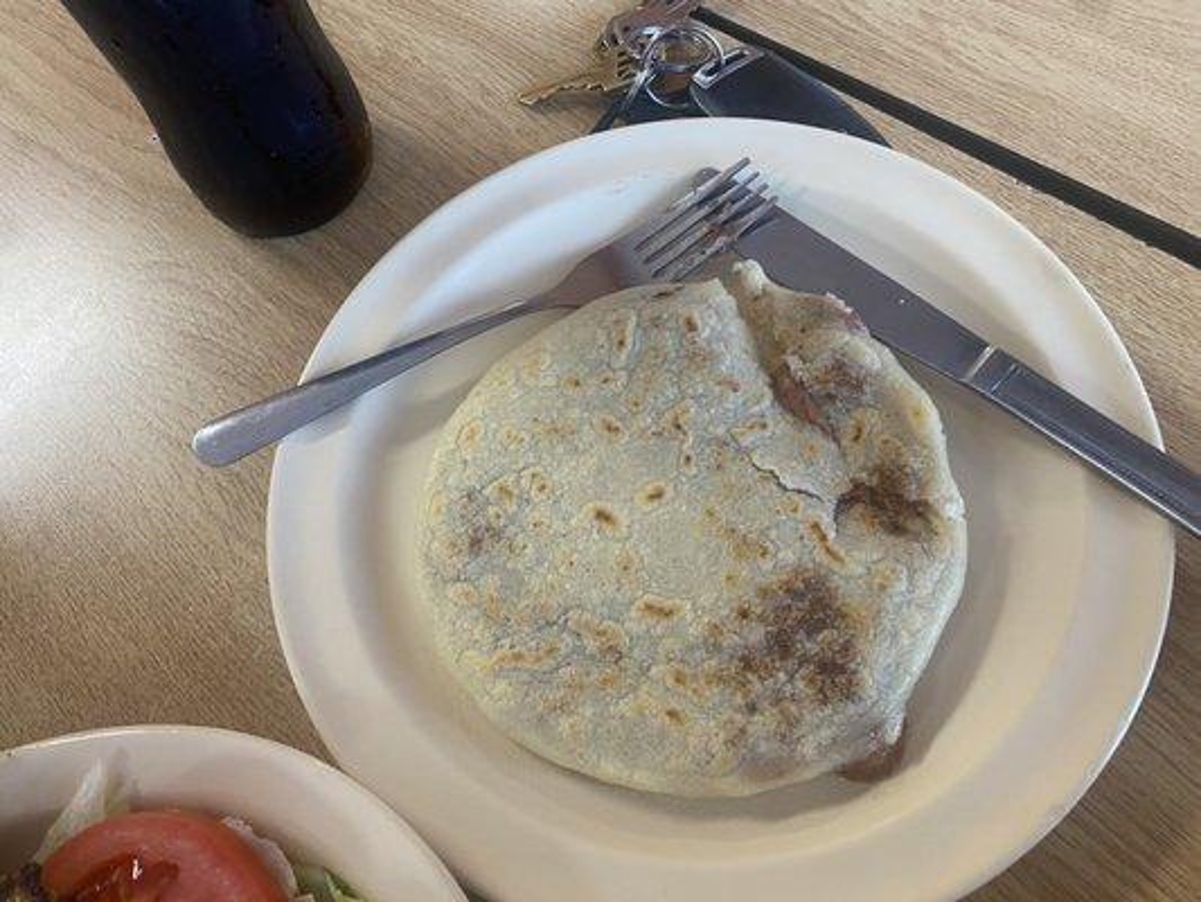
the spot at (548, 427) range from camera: 18.0 in
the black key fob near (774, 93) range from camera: 21.1 in
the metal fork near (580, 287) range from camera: 19.6 in
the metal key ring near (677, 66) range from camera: 21.7 in
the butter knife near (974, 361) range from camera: 18.1 in
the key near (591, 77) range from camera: 21.9 in
